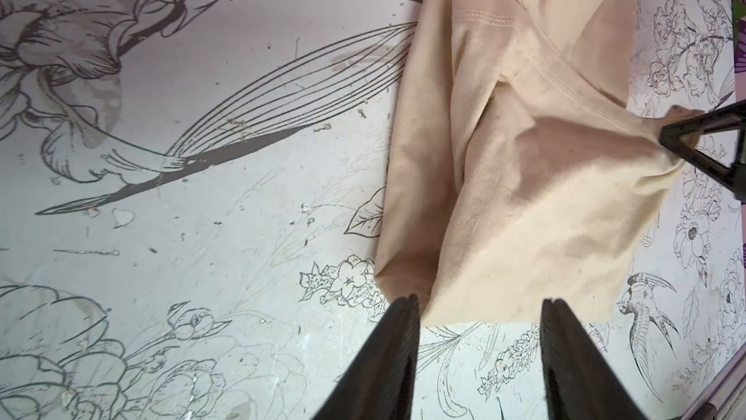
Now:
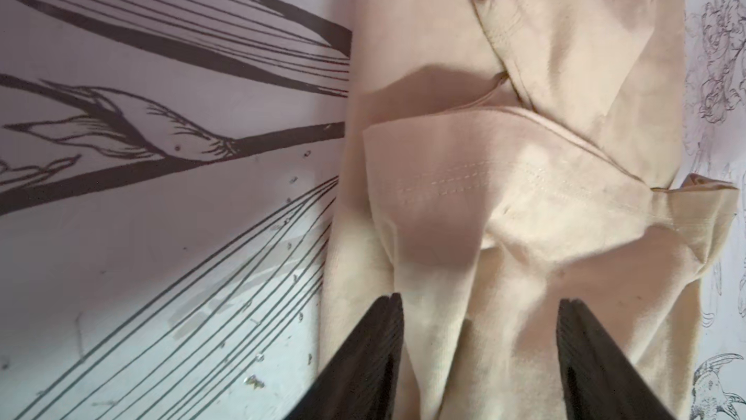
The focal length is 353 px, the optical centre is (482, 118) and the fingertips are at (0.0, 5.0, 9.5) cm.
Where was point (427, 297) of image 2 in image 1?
[477, 70]
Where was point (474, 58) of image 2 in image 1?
out of view
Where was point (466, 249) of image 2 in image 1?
[499, 58]
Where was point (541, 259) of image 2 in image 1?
[532, 109]
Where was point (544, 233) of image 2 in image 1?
[536, 98]
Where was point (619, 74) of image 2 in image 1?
[583, 17]
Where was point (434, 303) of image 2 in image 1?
[480, 76]
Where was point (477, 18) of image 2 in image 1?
out of view
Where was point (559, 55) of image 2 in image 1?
out of view
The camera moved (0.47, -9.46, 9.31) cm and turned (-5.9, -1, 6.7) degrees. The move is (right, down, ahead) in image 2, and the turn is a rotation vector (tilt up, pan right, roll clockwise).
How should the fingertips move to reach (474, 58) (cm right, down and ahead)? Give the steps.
Match in image 1: out of view, so can't triangulate
Depth ≈ 14.5 cm
Right of the camera ≈ -0.4 cm
Down from the camera ≈ -2.3 cm
Offset = (right, down, depth) − fingertips = (-0.4, -2.3, 14.5) − (0.0, 5.0, 9.5) = (-0.4, -7.3, 5.0) cm
Would closing now pinch that exact spot? no
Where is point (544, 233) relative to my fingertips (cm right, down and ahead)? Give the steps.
Match in image 1: (536, 98)
Lens distortion: small
Corrected for the turn = (536, 98) rotated by (5.9, 1, -6.7) degrees = (538, 55)
Parallax in y = 55 − 233 = -178 px
Pixels from centre = 55 − 118 = -63 px
Depth = (focal length × move down − pixels from centre × move ahead) / parallax = (353 × (-9.46) − (-63) × 9.31) / (-178) = (-3339.38 − (-586.53)) / (-178) = -2752.85 / (-178) = 15.5 cm
Right of the camera ≈ 2.7 cm
Down from the camera ≈ 4.7 cm
Offset = (right, down, depth) − fingertips = (2.7, 4.7, 15.5) − (0.0, 5.0, 9.5) = (2.7, -0.3, 6.0) cm
Would closing now pinch that exact spot? no
